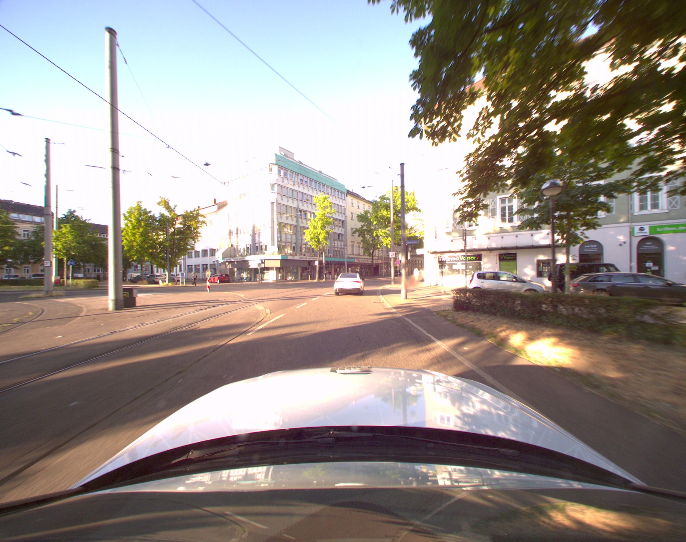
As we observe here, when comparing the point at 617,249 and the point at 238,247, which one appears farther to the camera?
the point at 238,247

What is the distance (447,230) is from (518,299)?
713 inches

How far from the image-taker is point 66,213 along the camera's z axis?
128 feet

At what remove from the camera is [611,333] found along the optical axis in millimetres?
5264

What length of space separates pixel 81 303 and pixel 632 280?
27186 millimetres

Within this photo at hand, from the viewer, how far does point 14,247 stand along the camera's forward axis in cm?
3017

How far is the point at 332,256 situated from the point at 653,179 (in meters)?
45.0

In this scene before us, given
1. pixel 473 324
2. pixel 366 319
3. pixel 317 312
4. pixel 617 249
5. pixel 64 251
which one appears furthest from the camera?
pixel 64 251

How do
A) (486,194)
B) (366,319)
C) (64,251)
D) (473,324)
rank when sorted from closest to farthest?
1. (486,194)
2. (473,324)
3. (366,319)
4. (64,251)

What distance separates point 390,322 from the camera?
25.1 feet

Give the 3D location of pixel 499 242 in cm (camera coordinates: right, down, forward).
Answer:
(1318, -230, 2234)

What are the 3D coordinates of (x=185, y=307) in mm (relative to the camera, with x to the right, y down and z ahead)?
(-7224, 1646, 11390)

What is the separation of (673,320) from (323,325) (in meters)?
7.15

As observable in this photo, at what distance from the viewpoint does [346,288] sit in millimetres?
15533

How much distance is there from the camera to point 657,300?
4.94m

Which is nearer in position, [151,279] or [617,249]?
[617,249]

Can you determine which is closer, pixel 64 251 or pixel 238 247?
pixel 64 251

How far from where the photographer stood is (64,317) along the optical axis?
916cm

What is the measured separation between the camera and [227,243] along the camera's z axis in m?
49.2

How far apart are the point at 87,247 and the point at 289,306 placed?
39.8 m

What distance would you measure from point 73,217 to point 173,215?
18.8 meters

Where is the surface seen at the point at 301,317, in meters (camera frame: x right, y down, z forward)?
(-1.54, 1.59, 8.54)

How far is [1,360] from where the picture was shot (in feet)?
15.3
